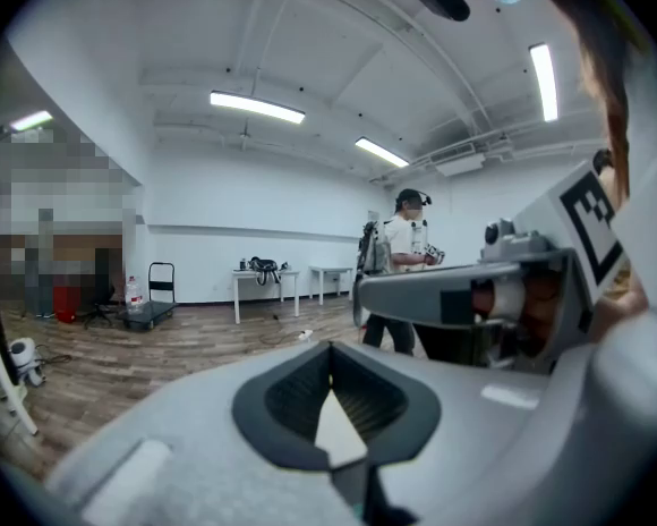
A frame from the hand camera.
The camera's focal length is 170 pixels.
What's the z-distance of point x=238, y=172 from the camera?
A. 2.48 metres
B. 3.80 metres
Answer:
A.
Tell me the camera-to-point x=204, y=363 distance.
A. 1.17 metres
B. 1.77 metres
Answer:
A.
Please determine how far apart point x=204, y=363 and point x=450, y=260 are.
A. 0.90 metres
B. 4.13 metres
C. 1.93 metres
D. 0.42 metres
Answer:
B.
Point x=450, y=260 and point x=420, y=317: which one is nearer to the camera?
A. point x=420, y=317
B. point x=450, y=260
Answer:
A.
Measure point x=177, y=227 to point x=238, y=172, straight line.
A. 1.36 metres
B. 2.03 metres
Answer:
A.
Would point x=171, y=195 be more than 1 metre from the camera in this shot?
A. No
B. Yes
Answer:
B.
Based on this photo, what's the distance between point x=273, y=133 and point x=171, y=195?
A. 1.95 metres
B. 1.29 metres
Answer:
A.
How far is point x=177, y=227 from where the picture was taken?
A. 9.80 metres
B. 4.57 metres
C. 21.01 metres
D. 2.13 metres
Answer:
D.
